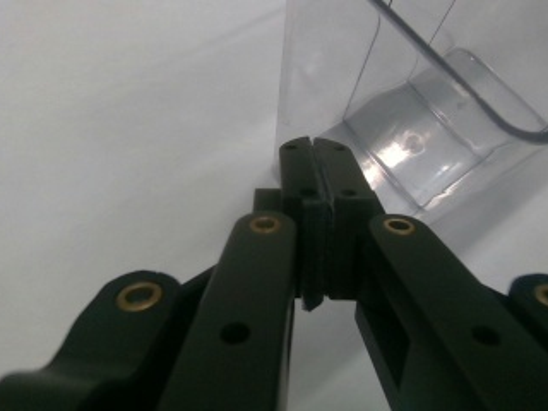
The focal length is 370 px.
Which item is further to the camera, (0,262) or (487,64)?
(487,64)

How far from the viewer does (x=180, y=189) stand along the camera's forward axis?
0.497 ft

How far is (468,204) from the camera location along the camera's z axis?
155 mm

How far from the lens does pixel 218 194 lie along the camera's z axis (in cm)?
15.1

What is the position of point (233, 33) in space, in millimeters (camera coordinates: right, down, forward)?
(-20, -86, 184)

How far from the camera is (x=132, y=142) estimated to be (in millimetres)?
159

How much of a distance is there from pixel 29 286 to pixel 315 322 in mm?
104

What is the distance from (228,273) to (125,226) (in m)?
0.092

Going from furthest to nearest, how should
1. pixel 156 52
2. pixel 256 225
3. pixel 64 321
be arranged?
pixel 156 52 > pixel 64 321 > pixel 256 225

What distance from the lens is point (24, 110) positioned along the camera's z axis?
0.162m

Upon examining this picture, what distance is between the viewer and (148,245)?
14.2 centimetres

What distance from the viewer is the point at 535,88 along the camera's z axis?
0.188 meters

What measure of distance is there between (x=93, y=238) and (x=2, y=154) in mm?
55

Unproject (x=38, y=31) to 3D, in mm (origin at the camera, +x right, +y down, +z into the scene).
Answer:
(-112, -83, 178)

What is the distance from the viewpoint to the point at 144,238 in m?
0.143

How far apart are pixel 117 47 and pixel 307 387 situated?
17.1 centimetres

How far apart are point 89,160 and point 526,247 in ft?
0.603

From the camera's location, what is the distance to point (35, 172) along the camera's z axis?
0.151m

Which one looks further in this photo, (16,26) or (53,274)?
(16,26)

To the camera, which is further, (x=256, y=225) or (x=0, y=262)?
(x=0, y=262)

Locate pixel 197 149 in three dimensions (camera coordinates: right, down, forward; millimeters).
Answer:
(-32, -24, 159)

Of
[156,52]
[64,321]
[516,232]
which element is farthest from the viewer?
[156,52]

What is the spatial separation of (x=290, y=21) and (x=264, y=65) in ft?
0.097
